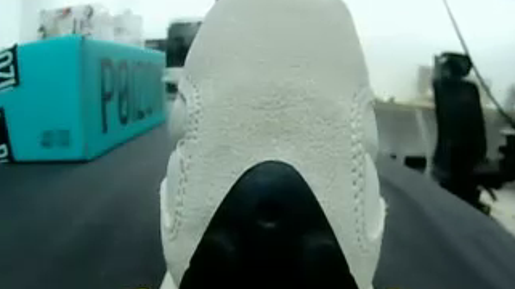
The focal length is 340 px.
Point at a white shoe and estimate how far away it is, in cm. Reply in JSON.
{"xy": [273, 87], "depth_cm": 7.6}
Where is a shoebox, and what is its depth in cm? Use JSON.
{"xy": [69, 97], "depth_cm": 35.0}
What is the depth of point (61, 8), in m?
2.771
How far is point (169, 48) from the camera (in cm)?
261.2
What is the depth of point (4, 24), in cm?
245.8
